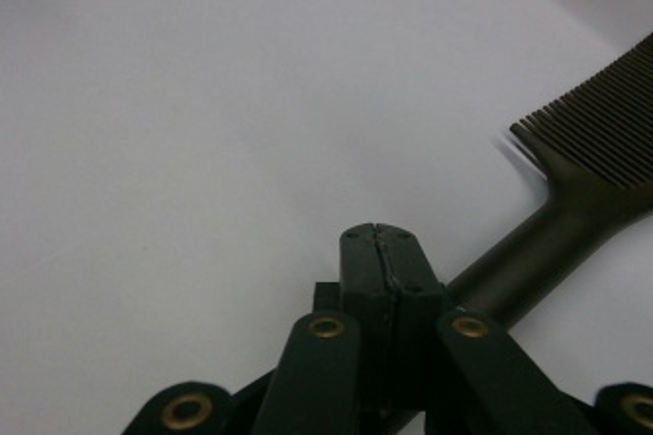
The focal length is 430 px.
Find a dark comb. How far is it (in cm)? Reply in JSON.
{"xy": [646, 132], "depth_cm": 12.9}
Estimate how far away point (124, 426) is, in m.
0.11
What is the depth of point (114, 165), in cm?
14.5
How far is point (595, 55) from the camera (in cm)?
15.8
